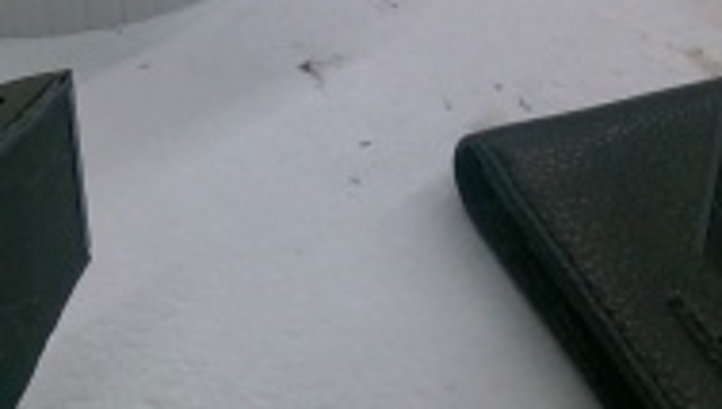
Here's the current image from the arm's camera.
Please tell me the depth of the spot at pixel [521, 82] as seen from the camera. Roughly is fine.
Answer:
23 centimeters from the camera.
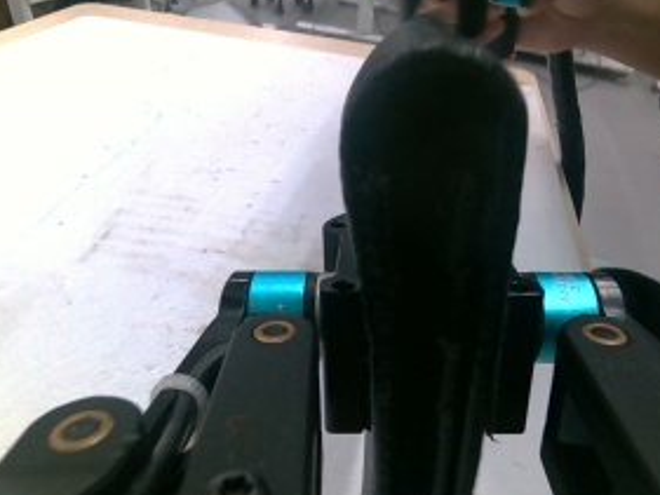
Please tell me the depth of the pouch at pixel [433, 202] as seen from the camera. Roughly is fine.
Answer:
7 centimeters from the camera.
